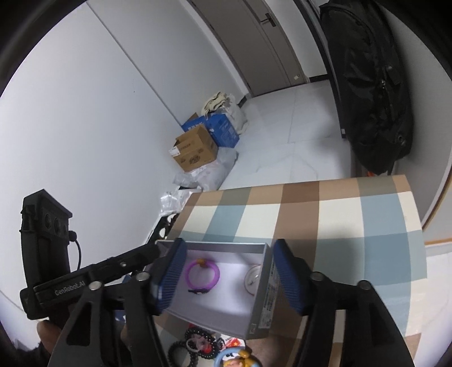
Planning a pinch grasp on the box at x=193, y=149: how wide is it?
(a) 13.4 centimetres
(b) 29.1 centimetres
(b)

